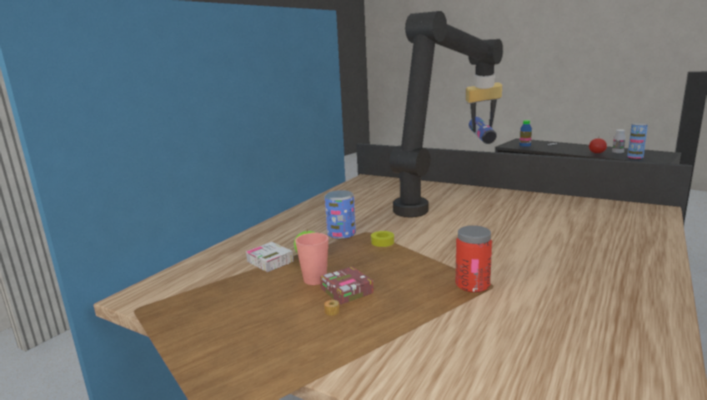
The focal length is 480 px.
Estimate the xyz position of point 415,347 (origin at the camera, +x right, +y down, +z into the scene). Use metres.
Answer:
(0.100, 0.237, 0.764)

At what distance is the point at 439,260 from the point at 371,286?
0.693ft

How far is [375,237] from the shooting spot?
45.57 inches

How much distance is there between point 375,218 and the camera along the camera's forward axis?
4.408ft

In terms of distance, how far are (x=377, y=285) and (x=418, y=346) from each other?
0.710ft

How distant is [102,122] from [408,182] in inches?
29.93

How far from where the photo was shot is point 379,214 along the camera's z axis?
1.375m

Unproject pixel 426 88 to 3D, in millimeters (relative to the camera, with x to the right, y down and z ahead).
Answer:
(197, -301, 1288)

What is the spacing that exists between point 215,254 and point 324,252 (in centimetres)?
33.9

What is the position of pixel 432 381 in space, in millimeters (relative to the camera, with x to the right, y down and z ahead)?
(114, 261, 687)

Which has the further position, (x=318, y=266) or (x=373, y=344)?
(x=318, y=266)

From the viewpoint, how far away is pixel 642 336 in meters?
0.764

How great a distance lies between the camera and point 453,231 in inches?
48.28

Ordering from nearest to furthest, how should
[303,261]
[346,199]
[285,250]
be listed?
[303,261]
[285,250]
[346,199]

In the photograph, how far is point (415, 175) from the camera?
131.5 cm

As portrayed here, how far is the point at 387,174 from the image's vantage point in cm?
175.8

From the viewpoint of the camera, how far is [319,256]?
37.82 inches

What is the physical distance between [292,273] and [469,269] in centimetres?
38.0

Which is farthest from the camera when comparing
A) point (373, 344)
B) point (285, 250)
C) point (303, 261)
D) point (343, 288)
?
point (285, 250)

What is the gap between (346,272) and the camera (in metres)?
0.968

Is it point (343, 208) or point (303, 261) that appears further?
point (343, 208)

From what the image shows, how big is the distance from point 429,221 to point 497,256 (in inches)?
10.52
